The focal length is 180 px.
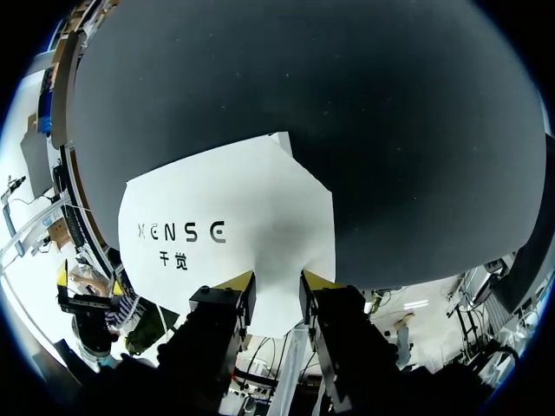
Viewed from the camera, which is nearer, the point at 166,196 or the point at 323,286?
the point at 323,286

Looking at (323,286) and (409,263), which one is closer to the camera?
(323,286)

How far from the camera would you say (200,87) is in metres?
0.14

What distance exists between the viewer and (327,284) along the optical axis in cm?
9.1

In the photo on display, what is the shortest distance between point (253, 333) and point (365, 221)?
13.9 cm

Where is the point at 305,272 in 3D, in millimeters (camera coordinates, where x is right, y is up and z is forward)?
(16, -39, 108)

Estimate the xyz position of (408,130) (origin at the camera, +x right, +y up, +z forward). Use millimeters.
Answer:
(108, 66, 116)

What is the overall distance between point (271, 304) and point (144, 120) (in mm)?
263

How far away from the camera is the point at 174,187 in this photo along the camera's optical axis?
0.14 metres

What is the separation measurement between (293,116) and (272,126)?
2.0 centimetres

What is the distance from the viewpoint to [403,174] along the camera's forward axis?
132 millimetres

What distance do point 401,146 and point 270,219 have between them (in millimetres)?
124

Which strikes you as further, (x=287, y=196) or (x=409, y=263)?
(x=409, y=263)

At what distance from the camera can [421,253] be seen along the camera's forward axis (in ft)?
0.51

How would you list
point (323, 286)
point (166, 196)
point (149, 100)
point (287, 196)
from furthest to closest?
point (149, 100), point (166, 196), point (287, 196), point (323, 286)

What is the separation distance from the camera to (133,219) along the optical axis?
0.15 metres

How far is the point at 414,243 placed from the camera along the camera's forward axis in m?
0.15

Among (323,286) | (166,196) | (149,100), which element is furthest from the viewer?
(149,100)

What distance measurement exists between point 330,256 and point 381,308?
1.59 metres

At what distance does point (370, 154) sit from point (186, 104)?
0.19 metres

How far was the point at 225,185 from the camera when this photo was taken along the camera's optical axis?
122 mm

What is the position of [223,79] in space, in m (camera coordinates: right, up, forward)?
(-0.053, 0.123, 0.136)

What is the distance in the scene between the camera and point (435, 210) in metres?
0.13
